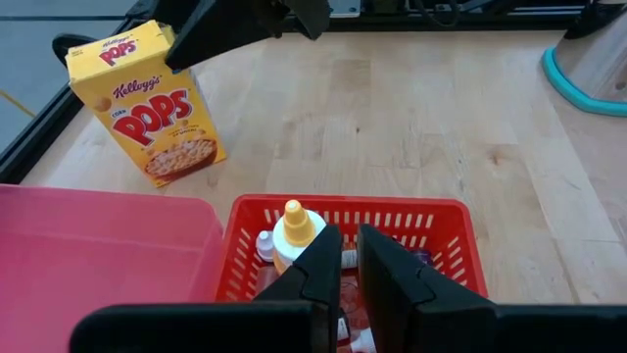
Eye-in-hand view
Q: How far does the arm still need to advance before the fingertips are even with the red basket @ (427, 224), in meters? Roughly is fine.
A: 0.10 meters
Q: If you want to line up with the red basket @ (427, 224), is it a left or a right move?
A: Right
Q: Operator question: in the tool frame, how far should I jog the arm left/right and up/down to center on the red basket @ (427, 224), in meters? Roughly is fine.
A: Right 0.07 meters / down 0.05 meters
